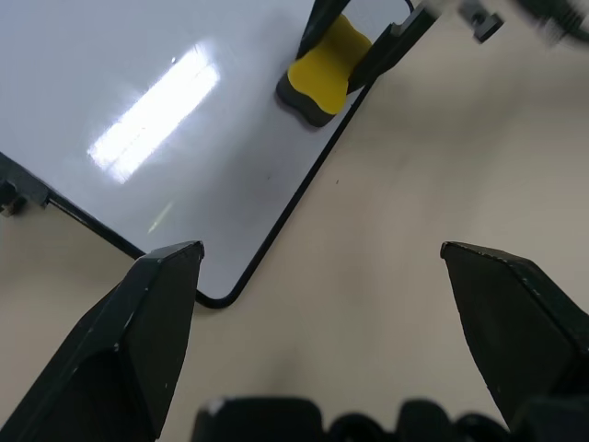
For the surface at (353,137) versus the surface at (238,251), the deeper object is the surface at (353,137).
The range from the camera to the surface at (329,68) is 192 mm.
The additional distance from the camera to the surface at (274,124), beyond the surface at (80,174), is 47 mm.
From where the picture was taken, the eraser near (322,69) is about 191 mm away.
The surface at (479,98) appears at a camera distance of 231 mm.
The Euclidean distance from the surface at (274,124) to the eraser near (322,69) measures 39 mm.
